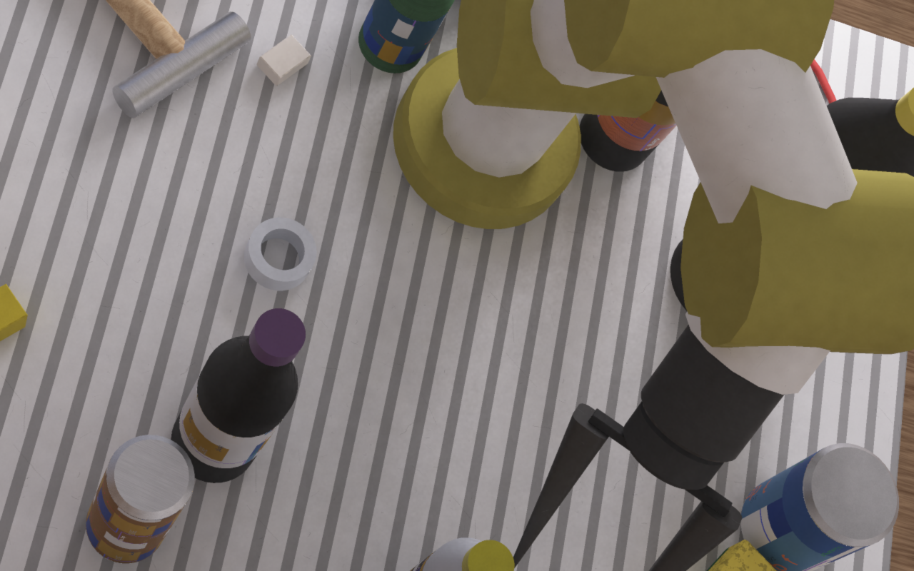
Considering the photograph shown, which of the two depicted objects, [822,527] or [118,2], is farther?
[118,2]

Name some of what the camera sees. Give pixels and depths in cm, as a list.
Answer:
- can [821,509]: 122.2 cm
- bottle [240,397]: 107.5 cm

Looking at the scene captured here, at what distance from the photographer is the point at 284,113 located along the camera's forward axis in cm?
133.3

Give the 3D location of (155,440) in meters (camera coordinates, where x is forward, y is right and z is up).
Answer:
(1.079, -0.183, -0.094)

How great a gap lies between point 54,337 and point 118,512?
19.5 cm

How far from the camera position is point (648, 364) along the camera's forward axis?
1.348m

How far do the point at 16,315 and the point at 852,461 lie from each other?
584 mm

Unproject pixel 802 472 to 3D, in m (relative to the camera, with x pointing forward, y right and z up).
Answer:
(1.239, 0.241, -0.130)

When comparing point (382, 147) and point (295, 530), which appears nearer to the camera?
point (295, 530)

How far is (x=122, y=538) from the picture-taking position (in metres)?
1.116

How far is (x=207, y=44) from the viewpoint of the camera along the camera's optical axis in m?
1.305

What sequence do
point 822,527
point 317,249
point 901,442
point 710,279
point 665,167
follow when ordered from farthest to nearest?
point 901,442, point 665,167, point 317,249, point 822,527, point 710,279

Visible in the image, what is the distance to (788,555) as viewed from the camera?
4.186 ft

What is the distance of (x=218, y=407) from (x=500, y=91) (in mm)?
279

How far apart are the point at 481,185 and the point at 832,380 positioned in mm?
321

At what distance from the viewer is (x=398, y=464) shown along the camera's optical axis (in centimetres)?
126.2

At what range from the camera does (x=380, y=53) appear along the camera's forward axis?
1351mm

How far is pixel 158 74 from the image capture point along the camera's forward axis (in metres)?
1.285
